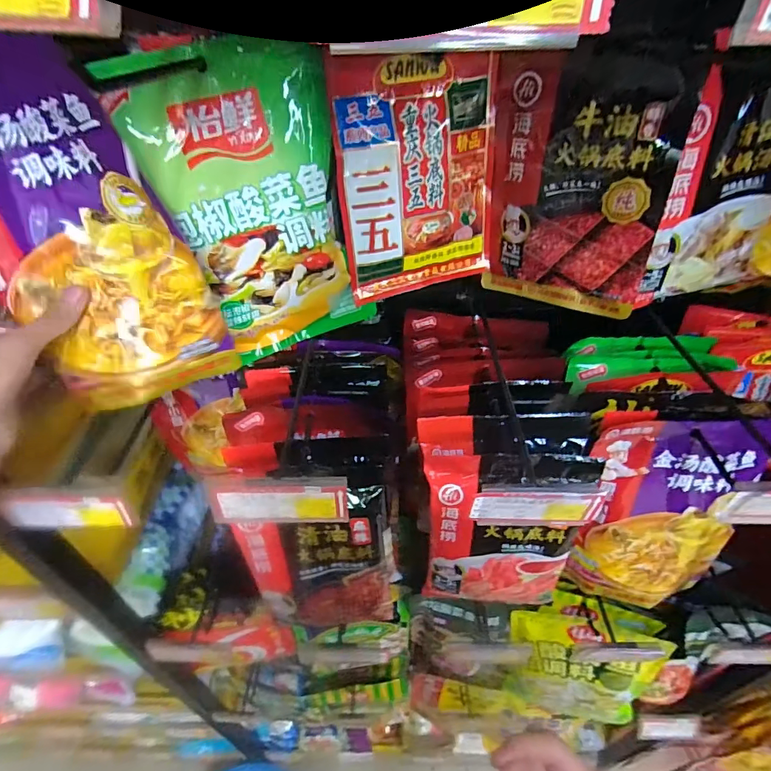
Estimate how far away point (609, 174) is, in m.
0.384
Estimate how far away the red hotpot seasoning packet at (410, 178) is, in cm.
41.4
